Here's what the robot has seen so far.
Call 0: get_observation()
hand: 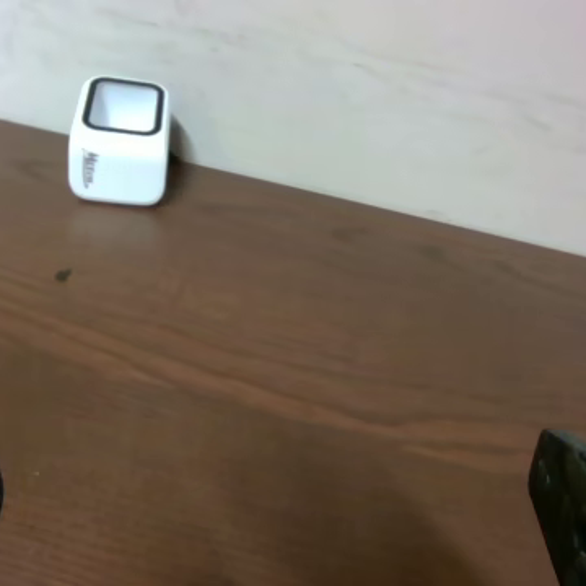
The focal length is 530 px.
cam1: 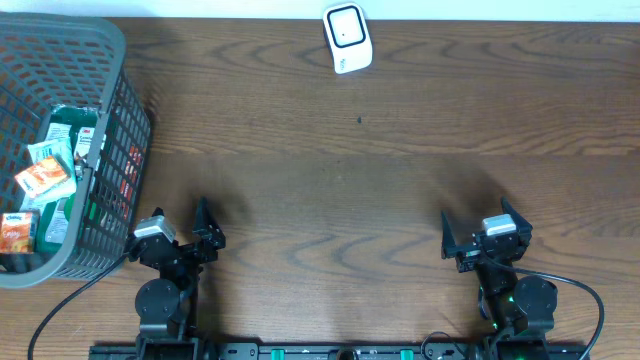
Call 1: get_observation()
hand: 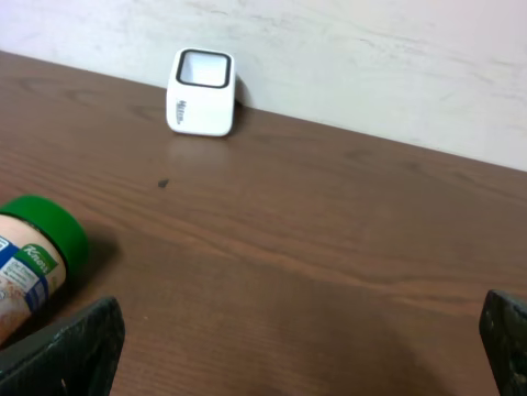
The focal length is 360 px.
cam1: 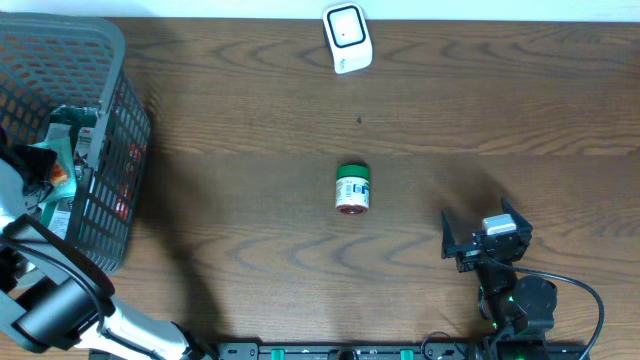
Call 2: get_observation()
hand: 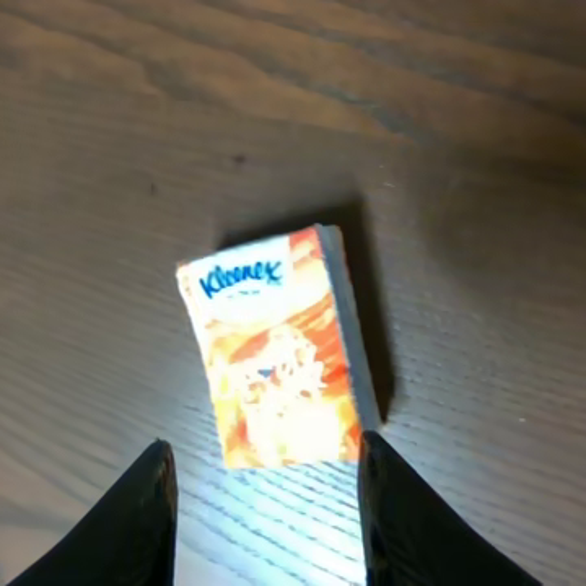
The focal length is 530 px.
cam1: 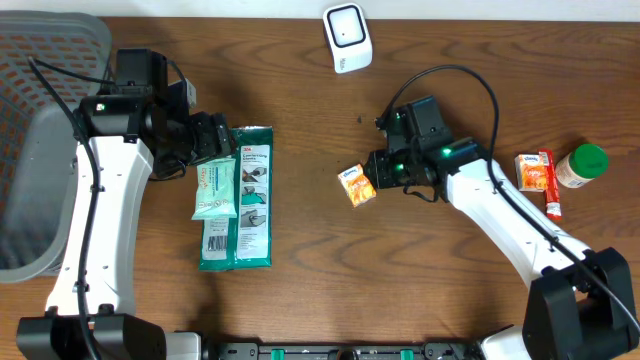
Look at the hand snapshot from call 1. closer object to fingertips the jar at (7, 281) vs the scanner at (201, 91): the jar
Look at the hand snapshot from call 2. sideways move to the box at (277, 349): right by 0.006 meters
